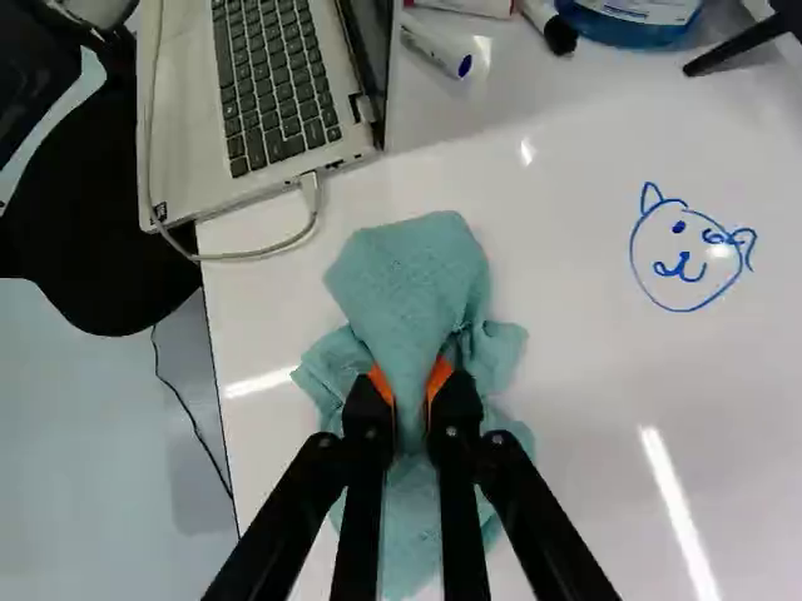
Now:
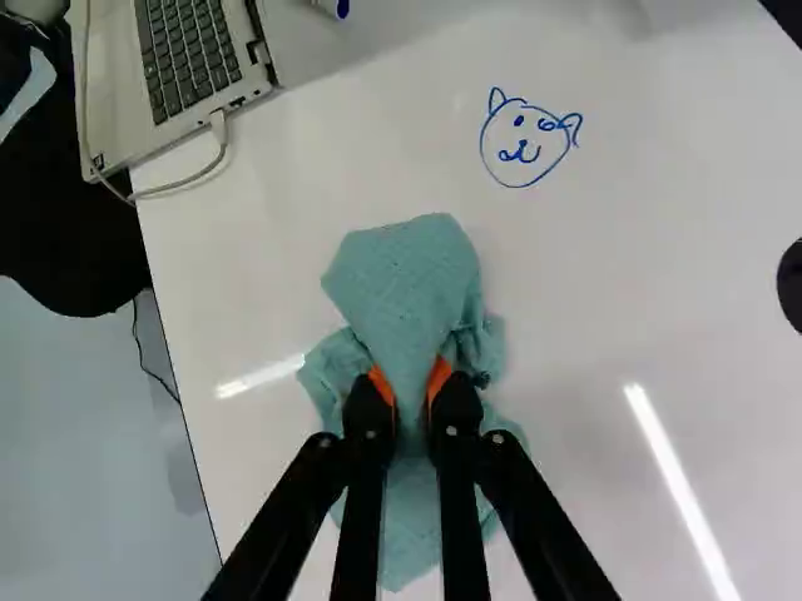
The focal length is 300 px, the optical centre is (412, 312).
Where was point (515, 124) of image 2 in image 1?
[674, 230]
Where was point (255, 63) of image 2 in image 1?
[358, 121]
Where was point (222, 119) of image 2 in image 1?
[314, 183]
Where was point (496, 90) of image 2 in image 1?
[651, 186]
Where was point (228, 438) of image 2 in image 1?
hidden
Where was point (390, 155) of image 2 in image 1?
[515, 250]
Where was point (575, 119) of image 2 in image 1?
[748, 236]
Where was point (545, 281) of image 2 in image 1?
[711, 436]
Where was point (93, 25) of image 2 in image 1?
[163, 47]
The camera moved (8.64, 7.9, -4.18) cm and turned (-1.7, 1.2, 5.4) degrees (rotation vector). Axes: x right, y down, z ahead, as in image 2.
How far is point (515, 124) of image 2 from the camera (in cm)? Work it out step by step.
Same point in image 1: (674, 230)
Lens distortion: small
With the camera's turn undone = (674, 230) rotated by (1.7, -1.2, -5.4) degrees = (656, 198)
Shift in x = 656 - 515 = 141 px
Pixels from centre = 656 - 412 = 244 px
Depth = (focal length · move right - pixels from centre · move ahead) / shift = (300 · 8.64 - 244 · (-4.18)) / 141 = (2592 - (-1019.92)) / 141 = 3611.92 / 141 = 25.6 cm
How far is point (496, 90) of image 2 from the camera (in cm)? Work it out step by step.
Same point in image 1: (651, 186)
Lens distortion: small
With the camera's turn undone = (651, 186) rotated by (1.7, -1.2, -5.4) degrees = (631, 156)
Shift in x = 631 - 496 = 135 px
Pixels from centre = 631 - 412 = 219 px
Depth = (focal length · move right - pixels from centre · move ahead) / shift = (300 · 8.64 - 219 · (-4.18)) / 135 = (2592 - (-915.42)) / 135 = 3507.42 / 135 = 26.0 cm
